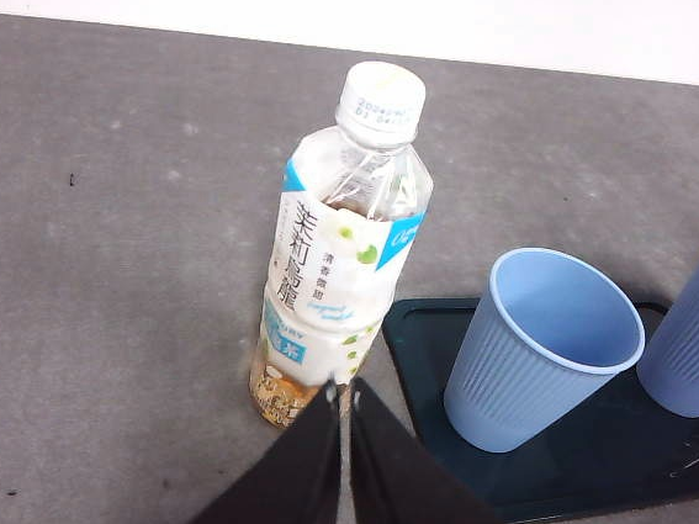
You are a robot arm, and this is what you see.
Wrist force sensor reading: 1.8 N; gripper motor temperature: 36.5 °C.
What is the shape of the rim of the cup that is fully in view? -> The rim of the cup is round.
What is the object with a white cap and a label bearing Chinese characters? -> It is a plastic beverage bottle.
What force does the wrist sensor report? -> The wrist sensor reports a force of 1.8 N.
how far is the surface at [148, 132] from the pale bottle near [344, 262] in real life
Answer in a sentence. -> The distance of the pale bottle near [344, 262] from the surface at [148, 132] is about 33.5 centimetres.
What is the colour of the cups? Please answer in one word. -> Blue
